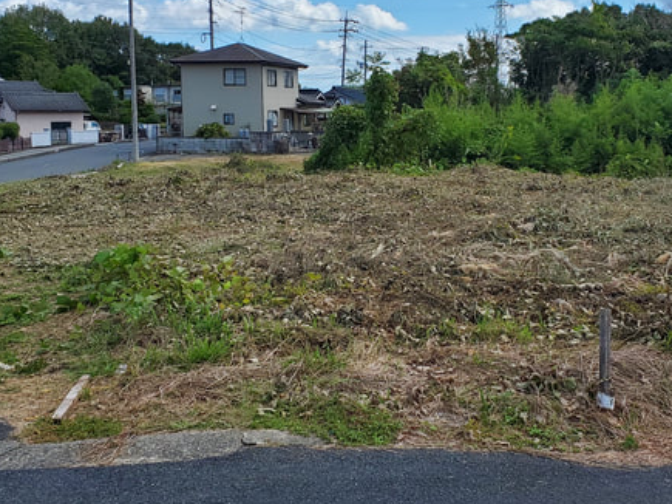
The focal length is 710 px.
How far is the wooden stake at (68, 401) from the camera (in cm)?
367.3
